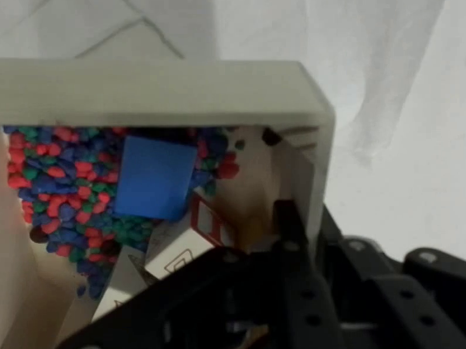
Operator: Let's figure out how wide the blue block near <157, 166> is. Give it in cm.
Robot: 3.3
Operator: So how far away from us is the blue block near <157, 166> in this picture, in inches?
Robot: 7.9
